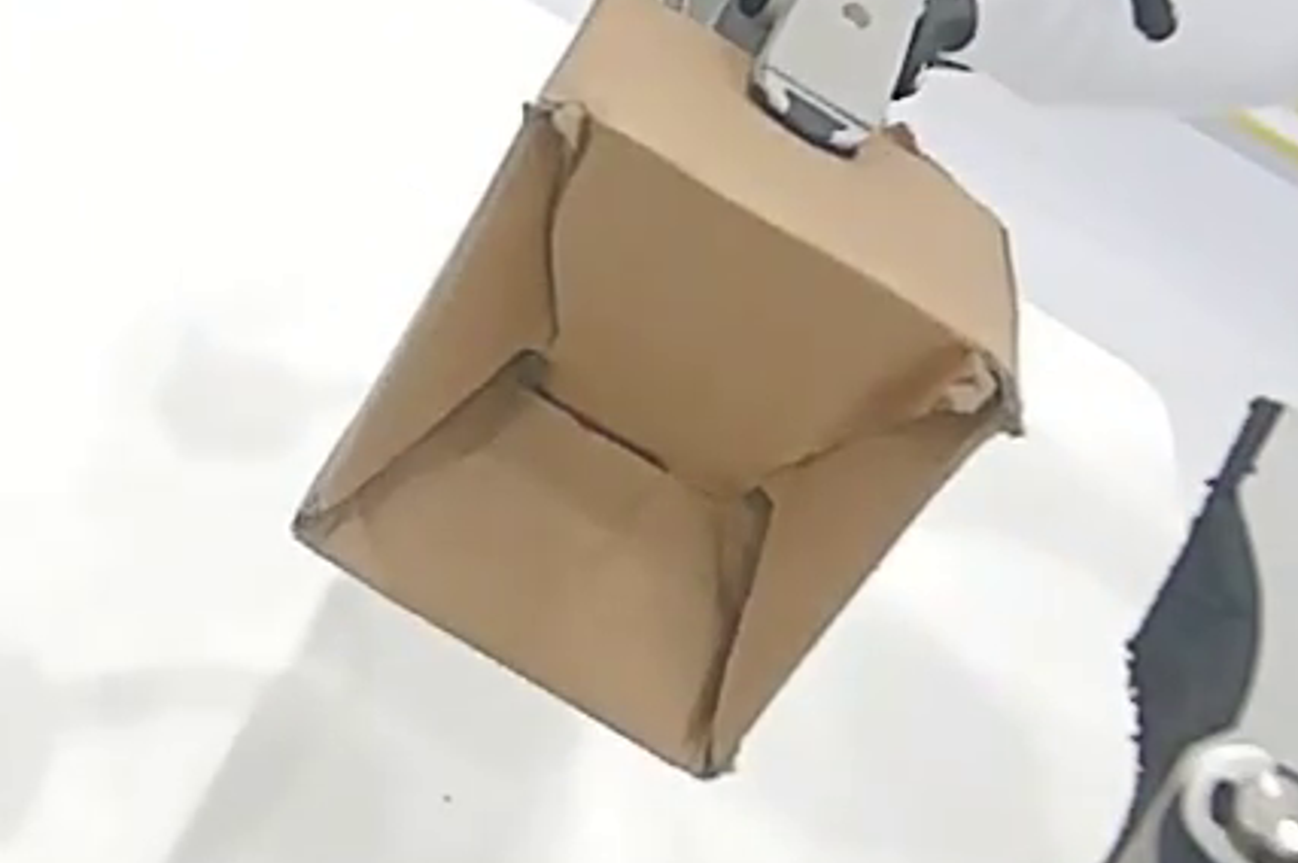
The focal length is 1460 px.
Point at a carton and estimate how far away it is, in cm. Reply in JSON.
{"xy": [728, 363], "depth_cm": 20.7}
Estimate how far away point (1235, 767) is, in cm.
8.3
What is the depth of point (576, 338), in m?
0.217
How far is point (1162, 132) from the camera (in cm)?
272.8
